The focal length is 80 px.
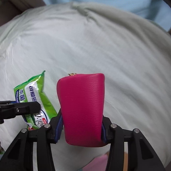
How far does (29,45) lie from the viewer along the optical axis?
0.240 m

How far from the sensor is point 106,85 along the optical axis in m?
0.174

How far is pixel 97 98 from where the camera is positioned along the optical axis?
76 mm

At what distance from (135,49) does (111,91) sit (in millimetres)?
144

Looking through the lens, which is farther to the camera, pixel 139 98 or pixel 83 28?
pixel 83 28

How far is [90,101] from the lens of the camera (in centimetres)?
7.6

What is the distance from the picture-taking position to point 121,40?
193 mm

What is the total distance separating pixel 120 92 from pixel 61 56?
176 millimetres

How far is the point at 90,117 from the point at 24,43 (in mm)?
401

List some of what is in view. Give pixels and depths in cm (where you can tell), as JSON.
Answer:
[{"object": "wipes pack", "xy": [35, 97]}, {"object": "pink zip pouch", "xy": [82, 105], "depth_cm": 7.7}]

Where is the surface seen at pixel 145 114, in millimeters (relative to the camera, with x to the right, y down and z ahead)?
(148, 66, 145)

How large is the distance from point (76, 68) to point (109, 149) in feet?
0.705

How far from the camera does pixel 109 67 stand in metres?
0.181

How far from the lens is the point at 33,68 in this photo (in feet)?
0.690

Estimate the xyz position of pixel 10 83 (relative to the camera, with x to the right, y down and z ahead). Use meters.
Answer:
(-0.296, -0.014, 0.215)

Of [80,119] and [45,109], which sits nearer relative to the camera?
[80,119]

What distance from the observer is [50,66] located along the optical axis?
0.667 feet
